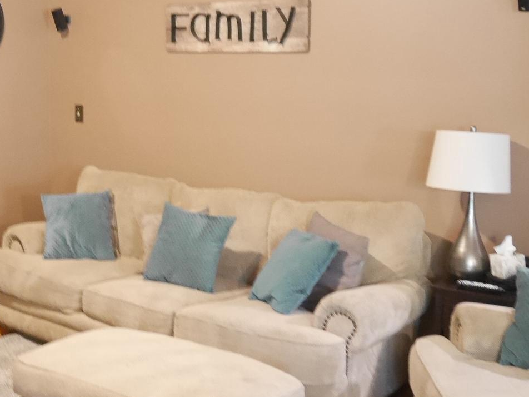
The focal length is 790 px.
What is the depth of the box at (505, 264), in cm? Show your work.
Edge pixels: (489, 265), (525, 265)
True size ≈ 16.5 cm
Size in pixels = 525 - 489 = 36 px
Distance from the camera = focal length * true size / size in pixels = 790 * 16.5 / 36 = 362.1 cm
